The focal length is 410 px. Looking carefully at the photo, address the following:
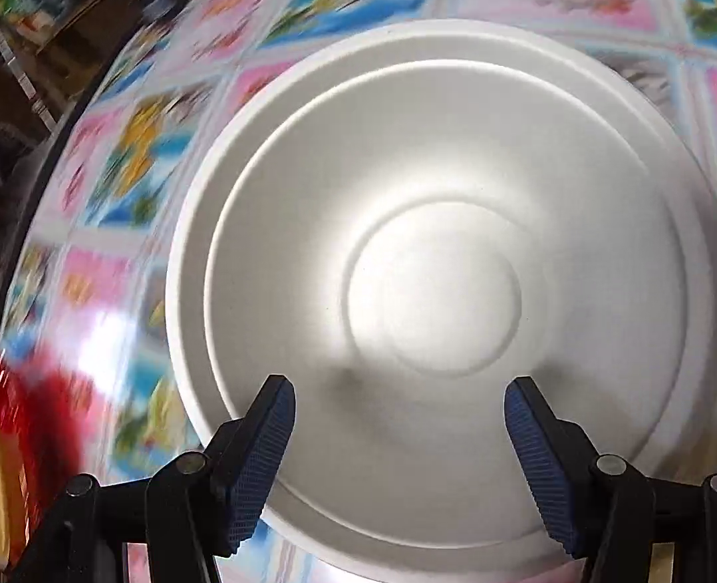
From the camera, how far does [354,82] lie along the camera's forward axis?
134 millimetres

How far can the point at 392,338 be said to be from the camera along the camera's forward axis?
0.147m

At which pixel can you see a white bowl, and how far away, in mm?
(450, 295), 143 mm

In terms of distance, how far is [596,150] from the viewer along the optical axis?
0.113 meters

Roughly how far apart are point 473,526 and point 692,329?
8.8cm

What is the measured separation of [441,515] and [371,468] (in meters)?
0.028

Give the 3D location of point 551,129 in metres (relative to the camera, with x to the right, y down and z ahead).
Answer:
(0.065, -0.055, 0.120)

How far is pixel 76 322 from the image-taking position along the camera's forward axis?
0.249 metres

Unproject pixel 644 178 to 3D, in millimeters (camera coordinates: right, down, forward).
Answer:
(91, -36, 103)

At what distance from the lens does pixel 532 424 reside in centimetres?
8.6

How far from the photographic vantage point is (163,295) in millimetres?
211

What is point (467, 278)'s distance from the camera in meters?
0.141

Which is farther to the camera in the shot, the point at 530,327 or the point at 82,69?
the point at 82,69

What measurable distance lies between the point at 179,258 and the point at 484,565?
5.47 inches

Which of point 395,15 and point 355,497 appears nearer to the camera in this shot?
point 355,497

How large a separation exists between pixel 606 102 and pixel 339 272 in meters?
0.114

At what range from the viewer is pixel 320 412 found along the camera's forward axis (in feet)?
0.452

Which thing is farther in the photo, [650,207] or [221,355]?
[221,355]
